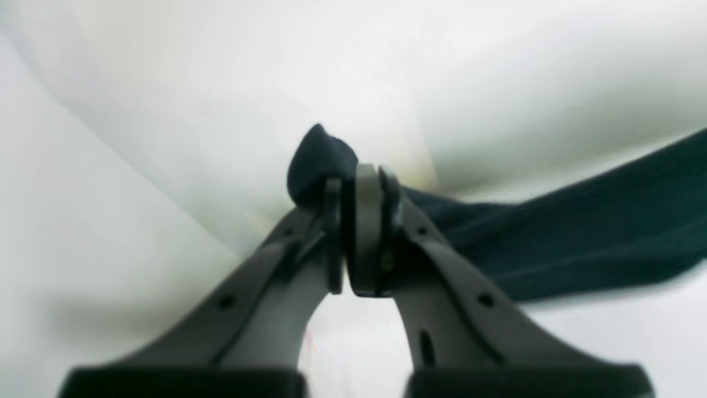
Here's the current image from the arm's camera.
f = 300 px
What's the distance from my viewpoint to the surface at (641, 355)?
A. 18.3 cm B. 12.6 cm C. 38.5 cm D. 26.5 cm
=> C
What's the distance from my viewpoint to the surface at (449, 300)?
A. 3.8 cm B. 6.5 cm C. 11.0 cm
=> B
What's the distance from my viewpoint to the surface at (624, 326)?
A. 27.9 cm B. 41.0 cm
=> B
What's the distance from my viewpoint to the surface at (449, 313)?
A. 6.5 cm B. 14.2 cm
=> A
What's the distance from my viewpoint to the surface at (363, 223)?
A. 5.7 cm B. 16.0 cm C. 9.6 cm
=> C
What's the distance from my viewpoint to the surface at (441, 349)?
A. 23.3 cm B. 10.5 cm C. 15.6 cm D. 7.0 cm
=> D
